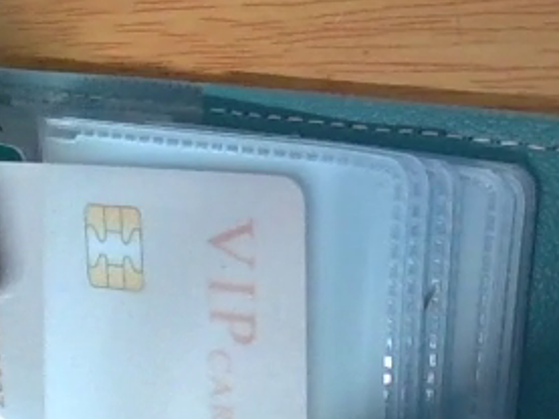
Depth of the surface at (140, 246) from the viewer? 10.3 centimeters, roughly.
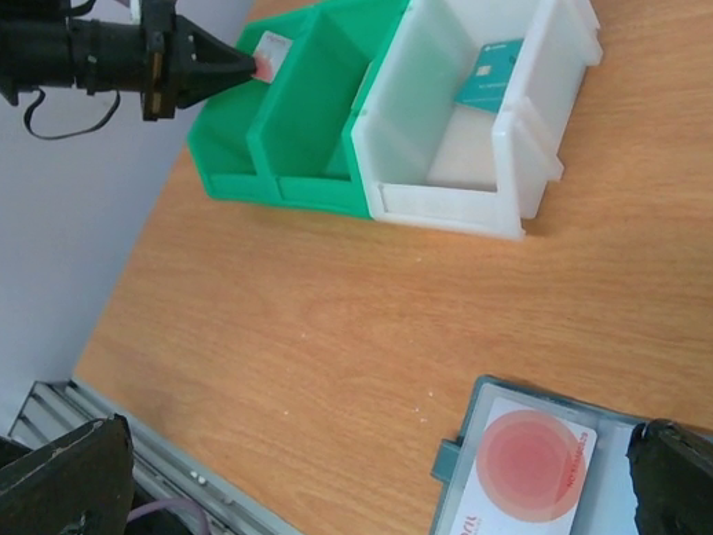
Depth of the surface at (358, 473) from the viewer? 35.0 centimeters, roughly.
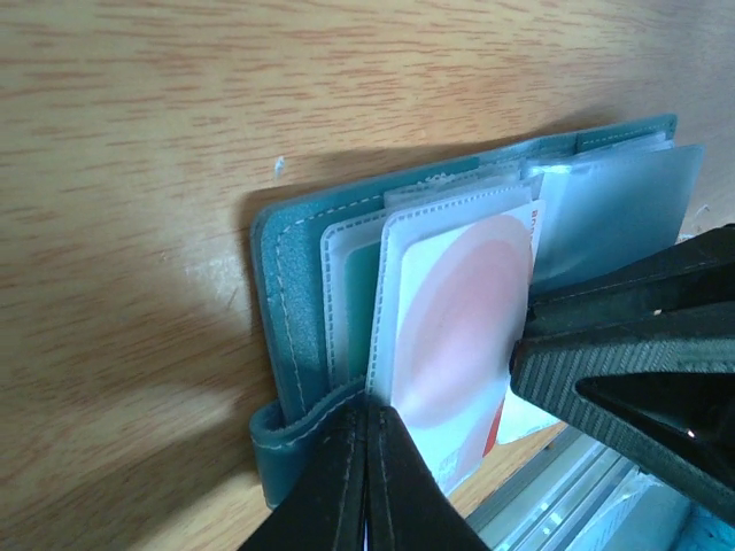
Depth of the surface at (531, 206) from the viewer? 10.9 centimeters, roughly.
